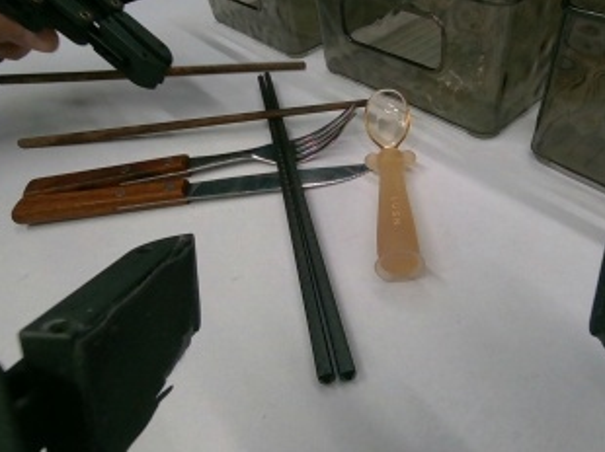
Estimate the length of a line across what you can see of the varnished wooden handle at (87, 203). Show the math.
True size ≈ 10.1 cm
Edge pixels: (12, 212), (186, 192)
Size in the image = sqrt((186 - 12)^2 + (212 - 192)^2) = 175 px
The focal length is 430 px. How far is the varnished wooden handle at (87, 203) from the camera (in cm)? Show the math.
Depth = focal length * true size / size in the image = 430 * 10.1 / 175 = 24.8 cm
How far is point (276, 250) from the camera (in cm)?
20.5
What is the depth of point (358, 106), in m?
0.270
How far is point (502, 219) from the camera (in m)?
0.200
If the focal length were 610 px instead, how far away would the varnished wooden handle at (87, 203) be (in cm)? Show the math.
Depth = focal length * true size / size in the image = 610 * 10.1 / 175 = 35.2 cm
